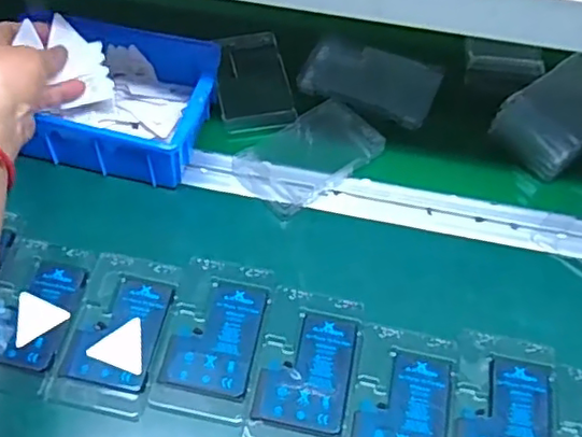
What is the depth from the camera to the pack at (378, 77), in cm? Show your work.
Edge pixels: (306, 59), (433, 102)
Actual span across the view ~ 13.3 cm
Span in the image = sqrt((433 - 306)**2 + (102 - 59)**2) = 134 px
Focal length ~ 640 px
Distance = focal length * actual span / span in the image = 640 * 13.3 / 134 = 63.5 cm
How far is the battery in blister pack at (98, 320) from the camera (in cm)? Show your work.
Edge pixels: (132, 258), (91, 410)
Actual span across the view ~ 12.4 cm
Span in the image = sqrt((132 - 91)**2 + (410 - 258)**2) = 157 px
Distance = focal length * actual span / span in the image = 640 * 12.4 / 157 = 50.5 cm
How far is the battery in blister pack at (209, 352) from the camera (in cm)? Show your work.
Edge pixels: (226, 265), (193, 416)
Actual span across the view ~ 12.1 cm
Span in the image = sqrt((226 - 193)**2 + (416 - 265)**2) = 155 px
Distance = focal length * actual span / span in the image = 640 * 12.1 / 155 = 50.0 cm
